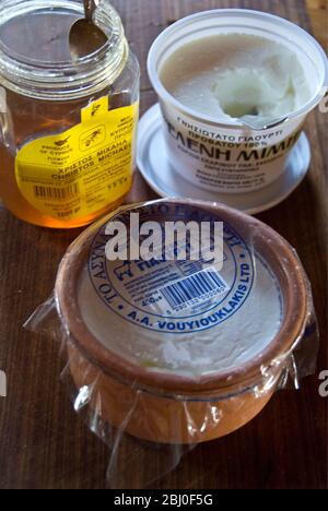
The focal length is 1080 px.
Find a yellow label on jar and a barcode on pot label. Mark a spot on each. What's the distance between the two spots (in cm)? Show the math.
Yellow label on jar: pixel (80, 163), depth ≈ 66.4 cm
Barcode on pot label: pixel (194, 288), depth ≈ 61.7 cm
Difference in the image plane ≈ 10.3 cm
Depth difference = 66.4 - 61.7 = 4.7 cm
Total distance = √(difference in the image plane² + depth difference²) = √(10.3² + 4.7²) = 11.3 cm
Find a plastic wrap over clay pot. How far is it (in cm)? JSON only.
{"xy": [180, 328], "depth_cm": 59.9}
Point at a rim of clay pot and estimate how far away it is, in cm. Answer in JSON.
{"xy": [203, 382], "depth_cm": 56.3}
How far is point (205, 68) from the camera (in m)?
0.730
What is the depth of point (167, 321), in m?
0.602
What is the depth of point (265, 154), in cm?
69.9
